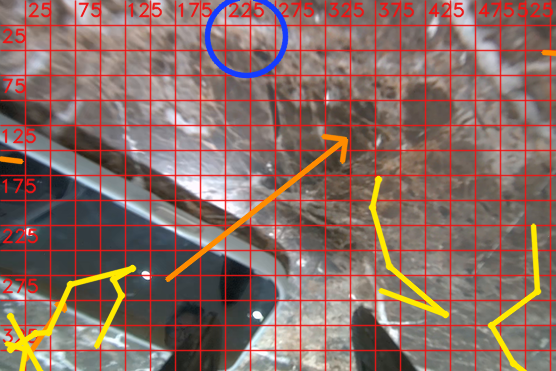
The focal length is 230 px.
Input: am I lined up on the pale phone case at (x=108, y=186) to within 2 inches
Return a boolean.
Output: false
